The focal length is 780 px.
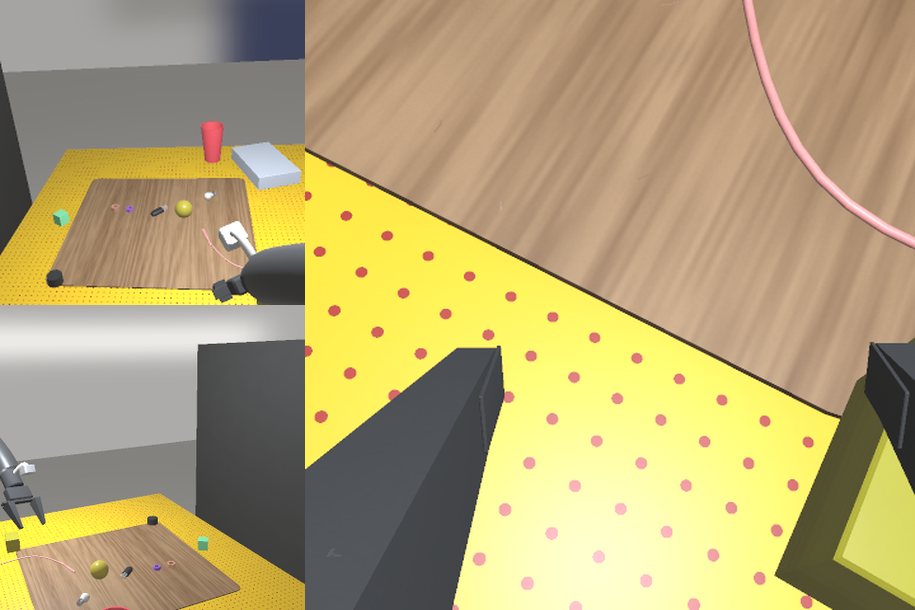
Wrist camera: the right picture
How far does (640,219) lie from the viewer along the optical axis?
8.26 inches

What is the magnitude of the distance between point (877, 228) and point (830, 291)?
2.5 cm

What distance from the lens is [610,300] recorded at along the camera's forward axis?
199 millimetres

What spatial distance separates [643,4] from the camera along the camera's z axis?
241 mm

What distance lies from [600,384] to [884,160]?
11.0 cm

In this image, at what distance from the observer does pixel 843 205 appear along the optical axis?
219 mm

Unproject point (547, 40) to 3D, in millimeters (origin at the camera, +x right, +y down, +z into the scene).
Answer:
(-18, -77, 230)

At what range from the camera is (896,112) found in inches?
9.34

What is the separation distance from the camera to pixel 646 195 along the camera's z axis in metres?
0.21

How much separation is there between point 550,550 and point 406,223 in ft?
0.29

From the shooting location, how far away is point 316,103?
21.0 cm

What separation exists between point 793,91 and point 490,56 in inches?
3.55

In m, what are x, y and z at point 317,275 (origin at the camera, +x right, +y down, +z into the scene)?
(-0.072, -0.007, 0.193)

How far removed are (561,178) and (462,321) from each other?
0.05 meters

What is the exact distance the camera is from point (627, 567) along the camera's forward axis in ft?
0.57

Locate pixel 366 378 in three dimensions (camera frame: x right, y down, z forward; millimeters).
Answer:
(-57, 17, 185)

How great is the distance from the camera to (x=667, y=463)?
186 millimetres

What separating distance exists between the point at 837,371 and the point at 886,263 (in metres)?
0.04
